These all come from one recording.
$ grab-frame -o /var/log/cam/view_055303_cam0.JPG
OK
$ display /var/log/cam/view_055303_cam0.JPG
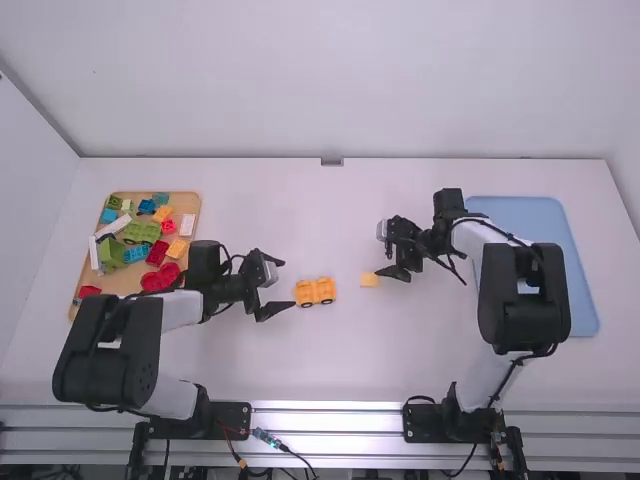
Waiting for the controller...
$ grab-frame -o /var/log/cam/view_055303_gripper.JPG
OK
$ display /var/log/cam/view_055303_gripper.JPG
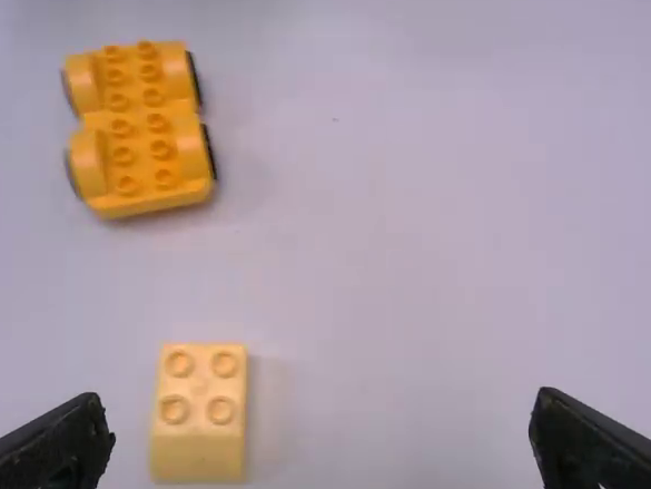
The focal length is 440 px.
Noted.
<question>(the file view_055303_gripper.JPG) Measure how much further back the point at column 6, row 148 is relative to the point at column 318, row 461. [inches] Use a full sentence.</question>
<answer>The point at column 6, row 148 sits deeper in the scene than the point at column 318, row 461, by 1.9 in.</answer>
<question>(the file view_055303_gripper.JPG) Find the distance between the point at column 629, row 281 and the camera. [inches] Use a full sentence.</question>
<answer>The distance between the lens and the point at column 629, row 281 is 8.3 in.</answer>
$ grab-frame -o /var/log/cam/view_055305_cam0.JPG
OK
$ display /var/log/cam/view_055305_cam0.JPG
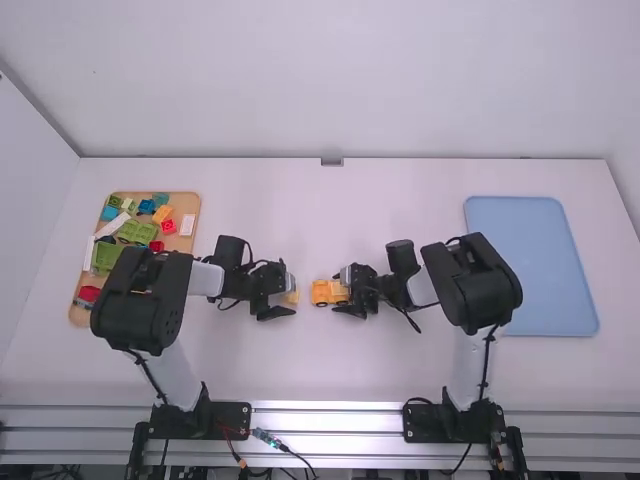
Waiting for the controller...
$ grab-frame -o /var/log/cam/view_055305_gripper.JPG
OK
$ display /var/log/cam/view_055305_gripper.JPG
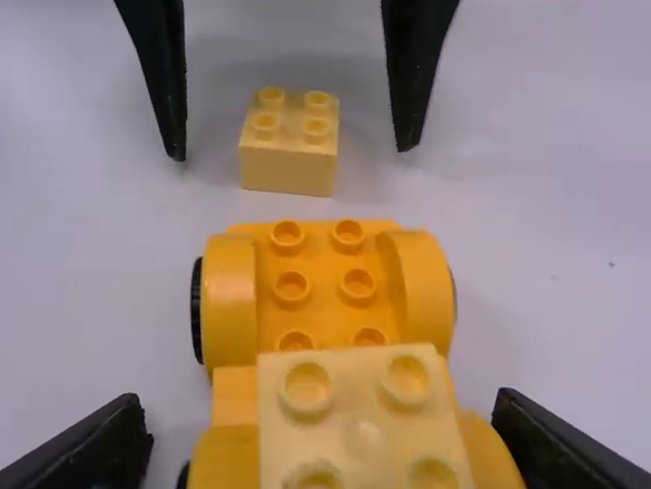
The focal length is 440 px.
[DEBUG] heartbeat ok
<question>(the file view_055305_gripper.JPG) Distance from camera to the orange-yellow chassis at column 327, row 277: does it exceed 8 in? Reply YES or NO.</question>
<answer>NO.</answer>
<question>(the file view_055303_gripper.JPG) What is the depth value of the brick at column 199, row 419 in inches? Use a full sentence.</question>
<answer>The camera sees the brick at column 199, row 419 at a depth of 5.7 in.</answer>
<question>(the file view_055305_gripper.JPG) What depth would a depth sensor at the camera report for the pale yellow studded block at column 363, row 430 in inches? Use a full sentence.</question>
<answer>The z-distance from the camera to the pale yellow studded block at column 363, row 430 is 2.6 in.</answer>
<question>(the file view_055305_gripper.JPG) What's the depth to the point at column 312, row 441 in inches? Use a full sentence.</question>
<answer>The estimated depth of the point at column 312, row 441 from the camera is 2.5 in.</answer>
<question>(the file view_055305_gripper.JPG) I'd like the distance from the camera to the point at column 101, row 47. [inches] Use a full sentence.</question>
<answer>The point at column 101, row 47 sits 8.4 in from the camera.</answer>
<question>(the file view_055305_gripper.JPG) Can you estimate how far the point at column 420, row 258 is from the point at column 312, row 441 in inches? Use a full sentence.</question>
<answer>Taking depth into account, the point at column 312, row 441 and the point at column 420, row 258 are 2.0 in apart.</answer>
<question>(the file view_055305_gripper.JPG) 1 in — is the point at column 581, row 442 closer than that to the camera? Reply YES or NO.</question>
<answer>NO.</answer>
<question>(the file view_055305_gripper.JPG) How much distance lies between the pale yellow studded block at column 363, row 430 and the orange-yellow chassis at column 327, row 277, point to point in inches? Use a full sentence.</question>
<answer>The distance from the pale yellow studded block at column 363, row 430 to the orange-yellow chassis at column 327, row 277 is 1.9 in.</answer>
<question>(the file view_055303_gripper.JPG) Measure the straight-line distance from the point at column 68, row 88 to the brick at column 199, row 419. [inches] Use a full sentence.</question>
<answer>The real-world distance between the point at column 68, row 88 and the brick at column 199, row 419 is approximately 6.5 in.</answer>
